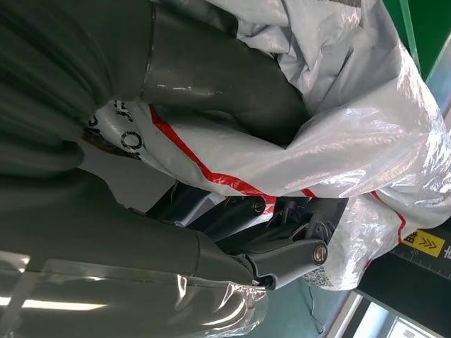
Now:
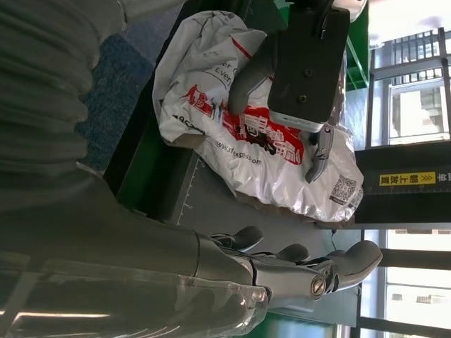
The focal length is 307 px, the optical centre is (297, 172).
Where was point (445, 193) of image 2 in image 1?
[444, 280]
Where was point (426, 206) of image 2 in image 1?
[406, 284]
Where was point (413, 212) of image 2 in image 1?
[383, 283]
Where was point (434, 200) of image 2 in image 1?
[422, 282]
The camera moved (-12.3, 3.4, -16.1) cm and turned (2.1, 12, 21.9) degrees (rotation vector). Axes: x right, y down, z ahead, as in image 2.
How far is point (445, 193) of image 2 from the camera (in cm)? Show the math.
Match in image 1: (444, 280)
Lens distortion: small
Corrected for the turn = (444, 280) rotated by (-2.1, -12, -21.9) degrees = (402, 236)
Disparity in x = 402 - 445 = -43 px
Pixels from centre = 402 - 297 = 105 px
Depth = (focal length * move right - pixels from centre * move ahead) / disparity = (307 * (-12.3) - 105 * (-16.1)) / (-43) = (-3776.1 - (-1690.5)) / (-43) = -2085.6 / (-43) = 48.5 cm
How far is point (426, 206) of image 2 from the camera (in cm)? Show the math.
Match in image 1: (406, 284)
Lens distortion: small
Corrected for the turn = (406, 284) rotated by (-2.1, -12, -21.9) degrees = (373, 255)
Disparity in x = 373 - 426 = -53 px
Pixels from centre = 373 - 297 = 76 px
Depth = (focal length * move right - pixels from centre * move ahead) / disparity = (307 * (-12.3) - 76 * (-16.1)) / (-53) = (-3776.1 - (-1223.6)) / (-53) = -2552.5 / (-53) = 48.2 cm
